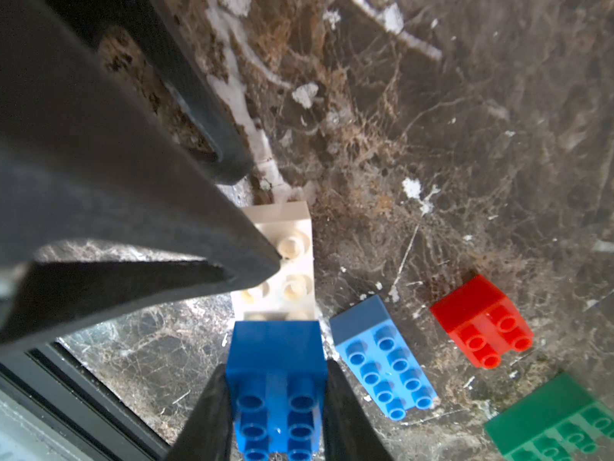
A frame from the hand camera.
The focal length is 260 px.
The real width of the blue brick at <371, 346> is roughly 3 cm.
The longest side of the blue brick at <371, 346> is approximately 7 cm.
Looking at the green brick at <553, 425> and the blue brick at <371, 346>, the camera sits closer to the blue brick.
